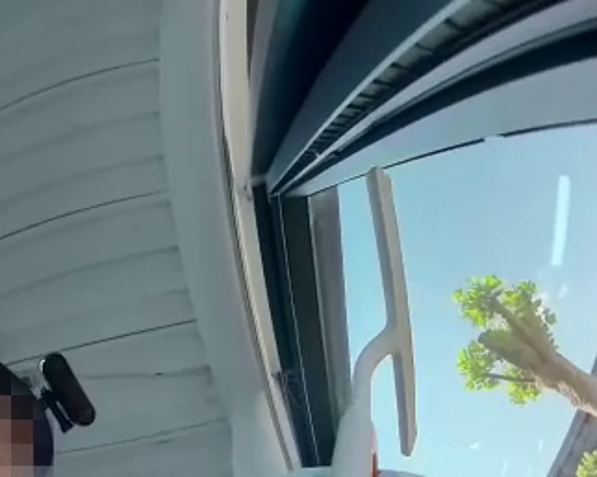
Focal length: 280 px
Query: How far is pixel (264, 459) from me, looking through this camera (feet)? Leave out the unit.
Result: 2.5
Query: Who is nearer to the camera, pixel (147, 284) or pixel (219, 197)?
Result: pixel (219, 197)
Query: depth of pixel (349, 151)
Report lengths in feet. Leave out the unit.
Result: 0.7
Query: Work out how far pixel (221, 431) is from the camera's viewpoint. Report lengths in feet. Leave out the unit.
Result: 5.1
Query: Give an estimate of the distance between pixel (264, 459) and pixel (349, 151). Report lengths in feet. Leave out the unit.
Result: 3.3
Query: Quick one: depth of pixel (156, 316) (feet)? Leave out the unit.
Result: 4.9
